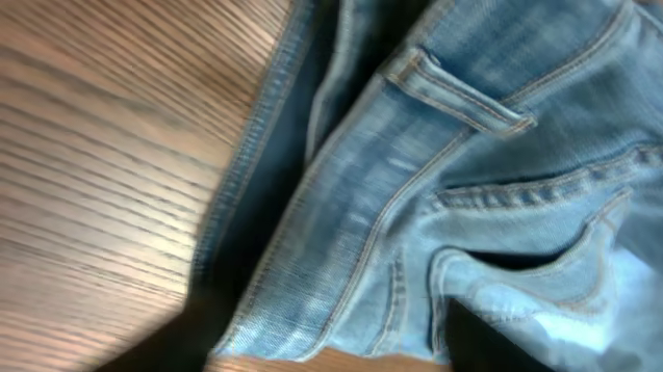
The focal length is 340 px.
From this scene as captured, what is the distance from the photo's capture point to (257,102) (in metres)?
0.142

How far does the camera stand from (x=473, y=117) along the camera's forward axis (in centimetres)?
14.1

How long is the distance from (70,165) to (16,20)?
0.171ft

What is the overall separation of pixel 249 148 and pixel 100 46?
64 millimetres

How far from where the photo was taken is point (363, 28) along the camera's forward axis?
0.134 meters

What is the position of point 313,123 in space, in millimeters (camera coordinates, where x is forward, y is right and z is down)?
(145, -8, -27)

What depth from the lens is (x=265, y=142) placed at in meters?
0.150

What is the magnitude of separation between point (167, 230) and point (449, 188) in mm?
134

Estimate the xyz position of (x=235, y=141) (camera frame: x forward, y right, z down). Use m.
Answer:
(0.147, -0.042, -0.019)

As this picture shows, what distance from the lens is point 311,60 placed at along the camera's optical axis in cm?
13.8

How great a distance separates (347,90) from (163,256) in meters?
0.116

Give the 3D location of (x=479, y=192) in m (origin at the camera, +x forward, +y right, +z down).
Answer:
(0.160, 0.070, 0.003)

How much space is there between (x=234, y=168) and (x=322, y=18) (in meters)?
0.073

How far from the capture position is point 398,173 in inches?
5.84

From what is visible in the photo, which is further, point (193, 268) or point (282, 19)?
point (193, 268)

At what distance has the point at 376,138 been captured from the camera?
5.51 inches

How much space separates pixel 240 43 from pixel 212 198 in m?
0.069

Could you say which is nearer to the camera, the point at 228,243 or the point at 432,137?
the point at 432,137

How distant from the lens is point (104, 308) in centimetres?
16.7

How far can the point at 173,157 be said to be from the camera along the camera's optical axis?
0.470 feet

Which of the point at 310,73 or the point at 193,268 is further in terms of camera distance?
the point at 193,268
